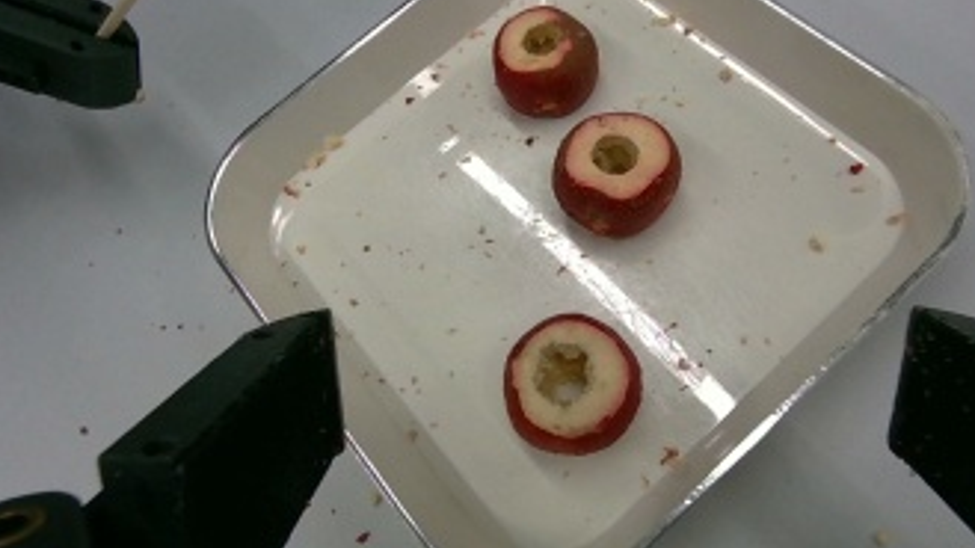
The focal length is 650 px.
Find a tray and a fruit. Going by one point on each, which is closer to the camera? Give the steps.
Tray: at (383, 214), depth ≈ 18.1 cm
Fruit: at (573, 368), depth ≈ 14.1 cm
Compare the depths: 14.1 < 18.1
Answer: fruit
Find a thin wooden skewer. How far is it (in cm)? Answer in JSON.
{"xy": [105, 31], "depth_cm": 16.4}
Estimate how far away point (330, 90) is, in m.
0.185
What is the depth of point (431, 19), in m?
0.191
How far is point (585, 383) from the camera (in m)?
0.140
